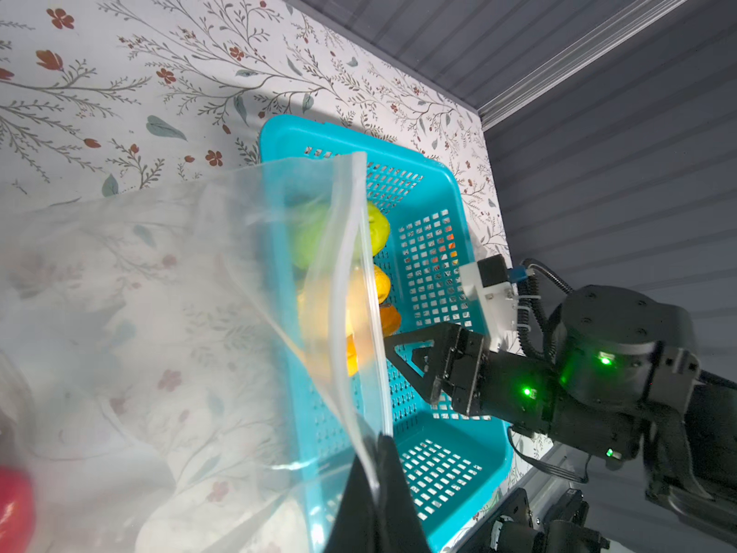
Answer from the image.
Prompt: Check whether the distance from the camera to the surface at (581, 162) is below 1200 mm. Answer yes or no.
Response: Yes.

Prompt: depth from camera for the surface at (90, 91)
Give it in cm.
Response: Estimated at 26.3 cm.

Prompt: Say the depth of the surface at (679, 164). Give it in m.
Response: 0.522 m, roughly.

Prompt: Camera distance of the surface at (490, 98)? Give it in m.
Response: Depth: 0.741 m.

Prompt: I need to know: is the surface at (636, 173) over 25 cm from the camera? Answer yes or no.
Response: Yes.

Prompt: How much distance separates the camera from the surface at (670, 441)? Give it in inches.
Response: 7.3 in.

